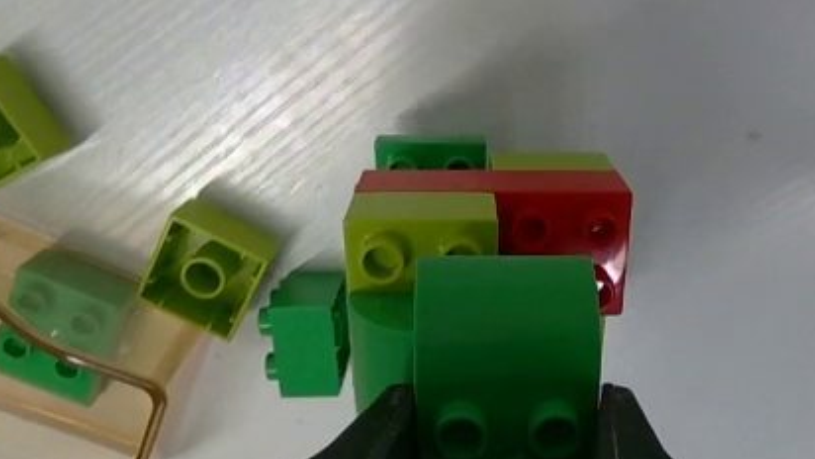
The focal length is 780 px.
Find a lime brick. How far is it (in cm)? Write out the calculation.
Pixel: (396, 230)
Edges: (345, 242), (497, 242)
Size in the image = 497 - 345 = 152 px
True size: about 3.1 cm
Distance = focal length * true size / size in the image = 780 * 3.1 / 152 = 15.9 cm
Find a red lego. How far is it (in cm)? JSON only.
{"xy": [554, 210], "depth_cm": 17.6}
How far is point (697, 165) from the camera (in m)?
0.26
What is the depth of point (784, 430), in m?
0.30
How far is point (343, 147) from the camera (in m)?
0.25
